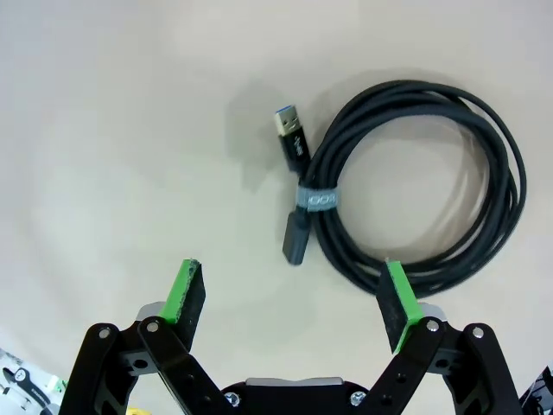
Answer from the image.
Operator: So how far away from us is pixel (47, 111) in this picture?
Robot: About 18 cm from the camera.
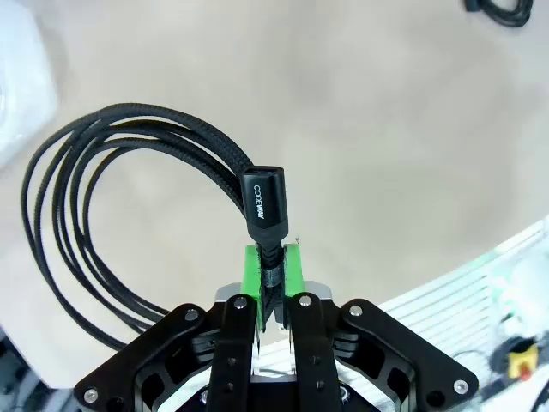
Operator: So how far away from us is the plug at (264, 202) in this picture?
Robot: About 13 cm from the camera.
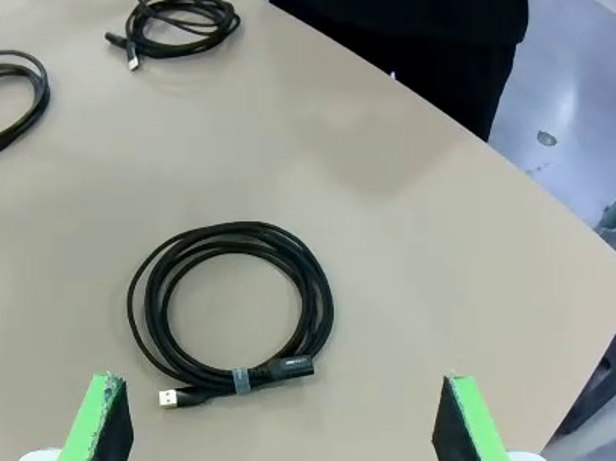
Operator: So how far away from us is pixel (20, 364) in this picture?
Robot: About 38 cm from the camera.
